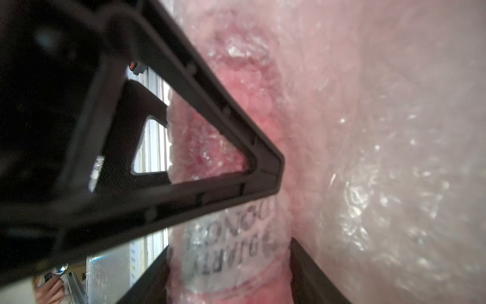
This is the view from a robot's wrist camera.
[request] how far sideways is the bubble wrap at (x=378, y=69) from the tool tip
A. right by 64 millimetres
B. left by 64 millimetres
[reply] A
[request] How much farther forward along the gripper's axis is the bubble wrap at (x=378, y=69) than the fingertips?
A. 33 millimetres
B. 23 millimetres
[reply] B
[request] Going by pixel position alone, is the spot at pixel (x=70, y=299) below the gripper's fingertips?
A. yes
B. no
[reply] A
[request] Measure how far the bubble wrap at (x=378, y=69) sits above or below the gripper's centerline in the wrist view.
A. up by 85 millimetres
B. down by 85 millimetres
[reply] A
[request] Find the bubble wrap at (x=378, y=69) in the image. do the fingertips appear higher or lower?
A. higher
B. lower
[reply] B
